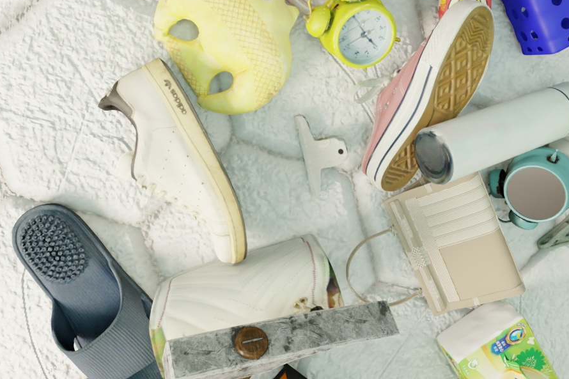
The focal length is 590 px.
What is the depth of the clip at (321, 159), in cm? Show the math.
Edge pixels: (299, 114), (318, 194)
Actual size across the view ~ 9.7 cm
Size in the image = sqrt((318 - 299)**2 + (194 - 114)**2) = 82 px
Depth = focal length * actual size / size in the image = 590 * 9.7 / 82 = 69.8 cm
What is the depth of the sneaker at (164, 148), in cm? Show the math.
Edge pixels: (132, 72), (233, 264)
Actual size across the view ~ 23.6 cm
Size in the image = sqrt((233 - 132)**2 + (264 - 72)**2) = 217 px
Depth = focal length * actual size / size in the image = 590 * 23.6 / 217 = 64.2 cm
